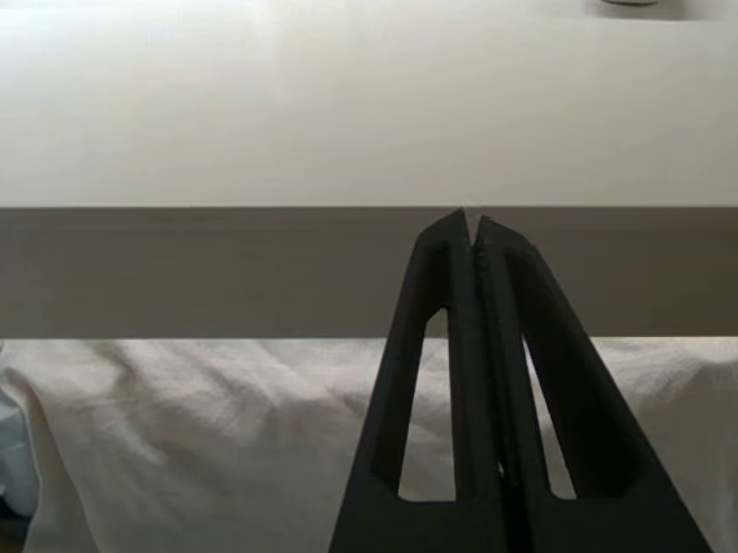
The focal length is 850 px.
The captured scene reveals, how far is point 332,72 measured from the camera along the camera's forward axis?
502mm

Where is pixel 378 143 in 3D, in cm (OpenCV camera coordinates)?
(0.5, -7.0, 44.6)

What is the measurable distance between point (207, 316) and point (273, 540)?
1.268 ft

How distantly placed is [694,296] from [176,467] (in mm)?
495

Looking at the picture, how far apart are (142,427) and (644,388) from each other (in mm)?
435

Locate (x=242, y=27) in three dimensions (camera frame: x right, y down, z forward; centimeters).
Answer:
(-8.0, -16.0, 54.6)

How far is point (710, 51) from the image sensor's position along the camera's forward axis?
51.3cm

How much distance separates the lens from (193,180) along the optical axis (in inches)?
16.81

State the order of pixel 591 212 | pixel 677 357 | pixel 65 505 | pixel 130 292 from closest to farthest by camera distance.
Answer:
pixel 591 212, pixel 130 292, pixel 677 357, pixel 65 505

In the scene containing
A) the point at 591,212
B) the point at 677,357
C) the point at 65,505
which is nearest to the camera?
the point at 591,212

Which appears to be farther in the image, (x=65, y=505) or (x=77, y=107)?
(x=65, y=505)

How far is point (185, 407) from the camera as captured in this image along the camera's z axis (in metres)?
0.746

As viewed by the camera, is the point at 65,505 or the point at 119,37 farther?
the point at 65,505

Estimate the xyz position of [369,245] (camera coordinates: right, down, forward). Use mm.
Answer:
(0, -16, 423)

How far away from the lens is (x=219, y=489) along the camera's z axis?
769mm

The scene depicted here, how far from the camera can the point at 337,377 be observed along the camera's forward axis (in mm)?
746

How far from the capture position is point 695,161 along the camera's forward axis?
430 mm

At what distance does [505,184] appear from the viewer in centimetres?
41.9

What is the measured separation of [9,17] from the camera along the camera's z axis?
0.565 metres

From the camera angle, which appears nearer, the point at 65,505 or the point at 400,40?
the point at 400,40

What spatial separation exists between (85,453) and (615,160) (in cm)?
53.7

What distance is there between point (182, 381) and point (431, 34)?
0.385 metres
